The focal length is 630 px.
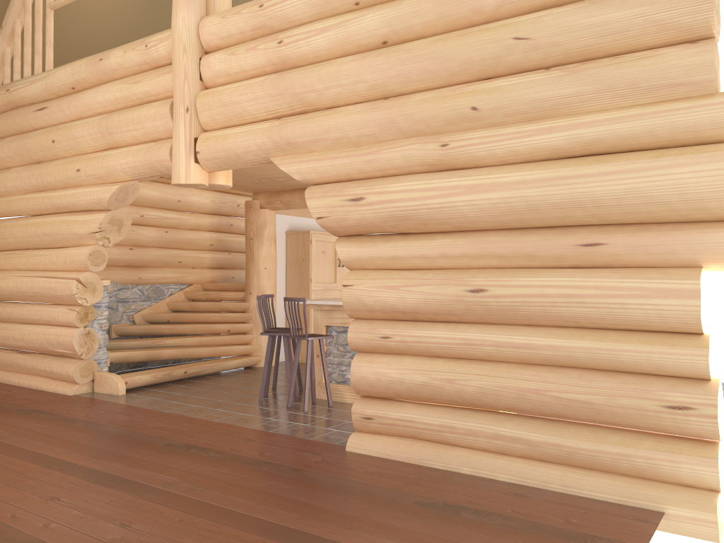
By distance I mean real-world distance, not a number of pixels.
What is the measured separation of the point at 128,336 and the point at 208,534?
726cm

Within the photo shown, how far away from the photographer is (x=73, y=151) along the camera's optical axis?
8.46 m

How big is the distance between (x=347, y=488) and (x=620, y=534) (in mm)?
1857

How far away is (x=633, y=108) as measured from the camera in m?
4.45

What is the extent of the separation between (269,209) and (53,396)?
460cm

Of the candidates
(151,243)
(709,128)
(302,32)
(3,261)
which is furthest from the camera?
(151,243)

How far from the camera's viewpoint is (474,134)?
5.12m

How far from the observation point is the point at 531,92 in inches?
188

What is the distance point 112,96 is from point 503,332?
19.3ft

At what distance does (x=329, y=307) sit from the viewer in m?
7.91

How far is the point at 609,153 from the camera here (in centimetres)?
463

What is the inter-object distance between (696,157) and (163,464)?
4.64m

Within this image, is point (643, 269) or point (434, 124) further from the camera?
point (434, 124)

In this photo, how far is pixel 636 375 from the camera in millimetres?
4429

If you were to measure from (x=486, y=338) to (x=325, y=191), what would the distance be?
6.75ft

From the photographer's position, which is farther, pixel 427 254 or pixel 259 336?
pixel 259 336

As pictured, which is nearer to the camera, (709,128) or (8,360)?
(709,128)

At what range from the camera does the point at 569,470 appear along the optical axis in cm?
461

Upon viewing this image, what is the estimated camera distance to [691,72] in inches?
165

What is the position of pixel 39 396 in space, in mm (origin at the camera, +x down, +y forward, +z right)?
(1622, 8150, -4186)

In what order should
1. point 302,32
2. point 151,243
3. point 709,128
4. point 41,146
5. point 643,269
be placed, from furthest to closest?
point 151,243, point 41,146, point 302,32, point 643,269, point 709,128

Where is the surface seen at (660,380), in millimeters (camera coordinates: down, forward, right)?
(749, 4326, 2056)

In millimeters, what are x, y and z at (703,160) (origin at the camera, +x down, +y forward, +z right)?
(-729, 4105, 2234)
